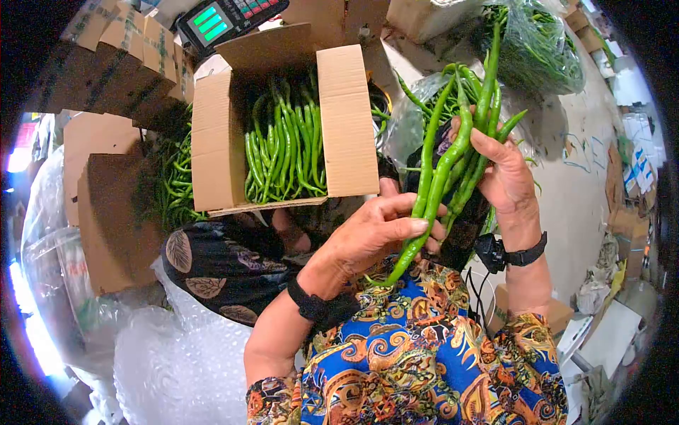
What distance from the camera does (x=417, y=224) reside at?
22.2cm

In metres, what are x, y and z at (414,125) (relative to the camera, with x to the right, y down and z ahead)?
(0.191, -0.235, 0.506)

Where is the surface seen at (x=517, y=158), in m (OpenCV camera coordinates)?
(0.182, -0.058, 0.161)

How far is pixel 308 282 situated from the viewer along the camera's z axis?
0.26m

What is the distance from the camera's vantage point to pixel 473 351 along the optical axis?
172 mm

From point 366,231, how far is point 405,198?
0.06 metres

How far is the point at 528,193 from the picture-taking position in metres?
0.17

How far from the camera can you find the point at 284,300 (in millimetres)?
261

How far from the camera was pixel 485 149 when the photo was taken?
6.94 inches

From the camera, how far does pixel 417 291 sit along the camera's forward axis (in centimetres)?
30.7

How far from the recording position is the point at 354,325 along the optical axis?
28.4 centimetres

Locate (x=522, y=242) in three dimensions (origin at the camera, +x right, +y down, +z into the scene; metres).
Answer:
(0.234, 0.033, 0.204)

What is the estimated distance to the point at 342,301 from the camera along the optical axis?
0.32 meters
